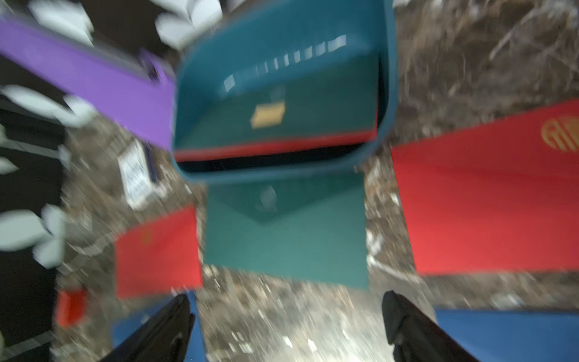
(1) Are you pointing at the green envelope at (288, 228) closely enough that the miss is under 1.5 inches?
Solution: nope
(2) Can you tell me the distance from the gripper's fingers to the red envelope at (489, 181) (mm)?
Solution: The red envelope at (489, 181) is located 186 millimeters from the end effector's fingertips.
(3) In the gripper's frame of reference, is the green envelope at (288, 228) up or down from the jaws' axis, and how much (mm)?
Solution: The gripper's vertical error to the green envelope at (288, 228), expressed in its own frame, is 60 millimeters down.
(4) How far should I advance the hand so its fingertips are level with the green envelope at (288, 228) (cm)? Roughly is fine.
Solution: Measured along the approach axis, the fingertips are short of the green envelope at (288, 228) by 13 centimeters.
